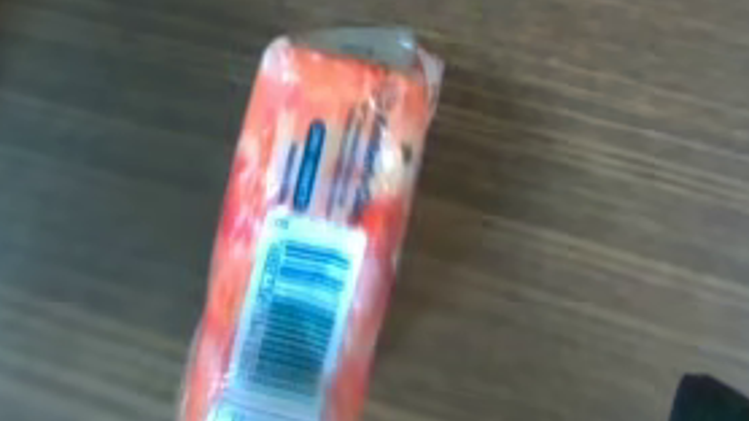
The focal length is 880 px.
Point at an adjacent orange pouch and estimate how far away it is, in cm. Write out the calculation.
Location: (348, 82)
Endpoints: (218, 237), (391, 278)
Apparent size = √((391 − 218)² + (278 − 237)²) = 178 px
Actual size ≈ 2.8 cm
Depth = focal length × actual size / apparent size = 880 × 2.8 / 178 = 13.8 cm
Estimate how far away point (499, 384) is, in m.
0.187
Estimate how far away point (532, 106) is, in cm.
17.9
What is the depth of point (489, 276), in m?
0.184
